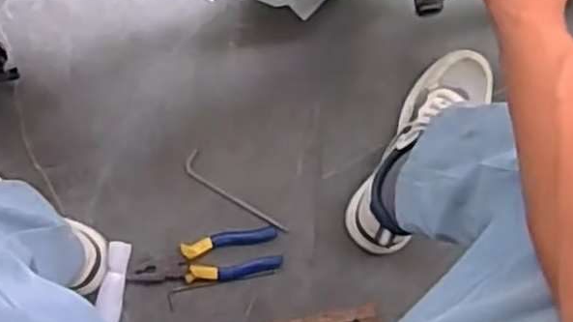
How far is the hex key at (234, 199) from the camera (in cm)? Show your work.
Edges: (188, 154), (281, 232)
Physical size ≈ 15.7 cm
Size in the image = sqrt((281 - 188)^2 + (232 - 154)^2) = 121 px
Focal length ≈ 720 px
Distance from the camera = focal length * physical size / size in the image = 720 * 15.7 / 121 = 93.4 cm
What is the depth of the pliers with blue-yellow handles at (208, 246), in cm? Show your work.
Edges: (131, 281), (284, 257)
Physical size ≈ 19.8 cm
Size in the image = sqrt((284 - 131)^2 + (281 - 257)^2) = 155 px
Distance from the camera = focal length * physical size / size in the image = 720 * 19.8 / 155 = 92.0 cm
